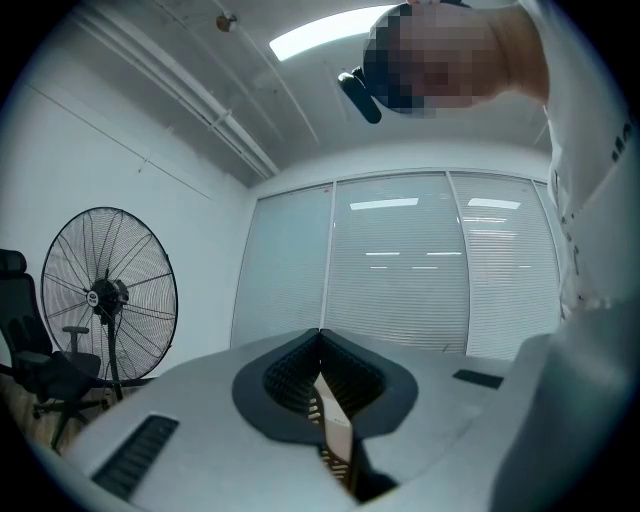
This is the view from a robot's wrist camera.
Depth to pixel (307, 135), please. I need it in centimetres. Depth: 207.7 centimetres.
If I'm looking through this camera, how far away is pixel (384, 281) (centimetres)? About 109.6 centimetres from the camera.
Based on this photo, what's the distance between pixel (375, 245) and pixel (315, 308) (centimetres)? It's about 73.0 centimetres.
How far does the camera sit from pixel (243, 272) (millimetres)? Somewhere near 1698 millimetres.
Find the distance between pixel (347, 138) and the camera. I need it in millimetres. 1717 millimetres or so.
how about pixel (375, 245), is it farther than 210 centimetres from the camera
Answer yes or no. No.
